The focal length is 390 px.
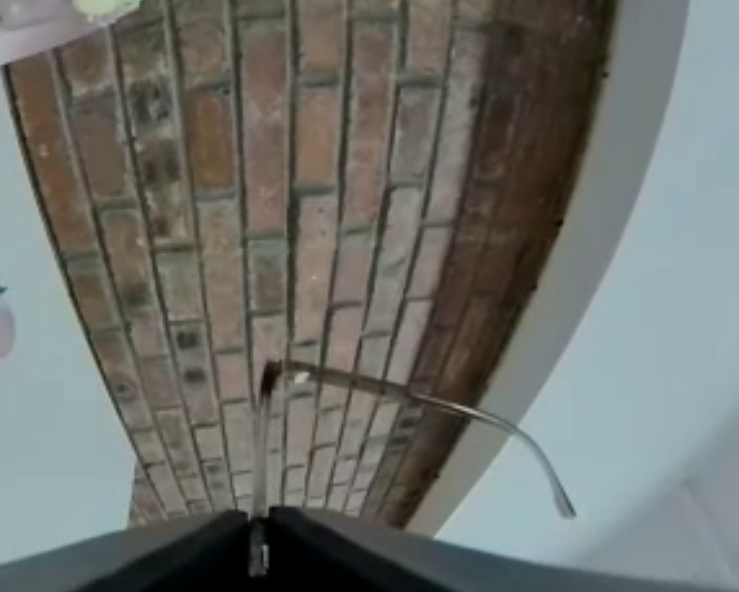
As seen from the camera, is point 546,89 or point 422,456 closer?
point 546,89

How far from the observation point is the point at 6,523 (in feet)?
0.74

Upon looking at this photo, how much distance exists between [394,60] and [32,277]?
0.47m

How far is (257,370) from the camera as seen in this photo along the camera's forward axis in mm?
617

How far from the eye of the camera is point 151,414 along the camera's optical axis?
0.60 meters

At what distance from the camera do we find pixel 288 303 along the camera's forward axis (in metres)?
0.56

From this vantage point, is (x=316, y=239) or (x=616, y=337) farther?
(x=616, y=337)

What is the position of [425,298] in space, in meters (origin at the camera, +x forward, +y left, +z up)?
(0.642, -0.089, -0.004)

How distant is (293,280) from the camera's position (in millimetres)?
538

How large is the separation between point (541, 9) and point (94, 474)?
2.877 feet

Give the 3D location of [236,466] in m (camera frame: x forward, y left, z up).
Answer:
(0.767, 0.278, -0.376)

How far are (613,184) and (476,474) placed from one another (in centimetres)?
60.6

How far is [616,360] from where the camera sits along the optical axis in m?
0.62

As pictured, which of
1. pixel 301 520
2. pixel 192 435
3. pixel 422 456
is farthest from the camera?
pixel 422 456

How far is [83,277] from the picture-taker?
16.52 inches

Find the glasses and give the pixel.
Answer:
(378,386)

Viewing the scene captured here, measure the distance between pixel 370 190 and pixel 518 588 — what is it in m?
0.48

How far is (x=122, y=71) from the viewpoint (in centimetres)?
31.7
